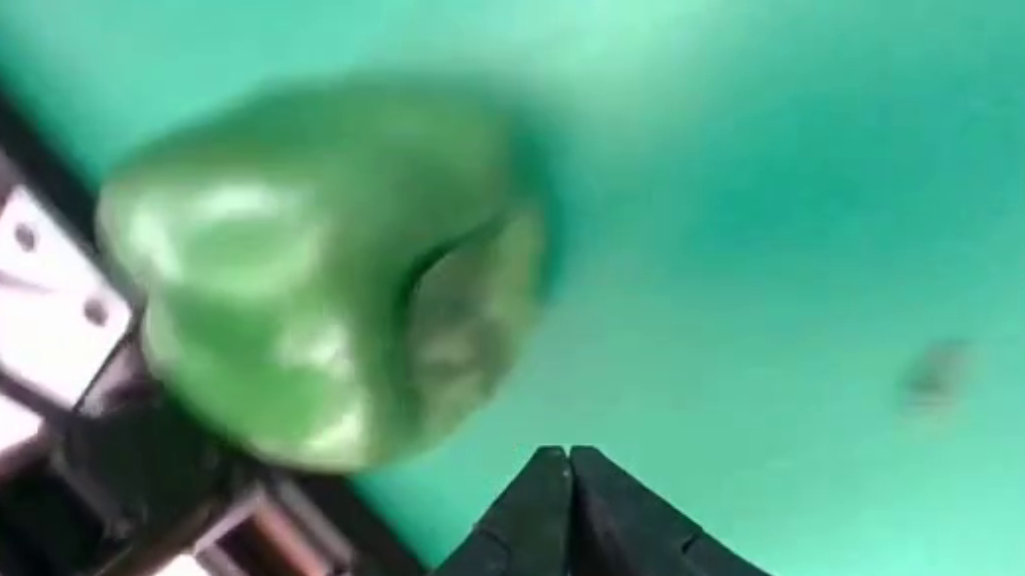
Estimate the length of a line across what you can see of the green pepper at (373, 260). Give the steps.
Physical size ~ 9.5 cm
Endpoints: (144, 351), (535, 197)
Apparent size = sqrt((535 - 144)**2 + (351 - 197)**2) = 420 px
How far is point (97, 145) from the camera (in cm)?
19.8
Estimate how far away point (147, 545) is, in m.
0.17
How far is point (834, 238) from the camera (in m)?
0.14
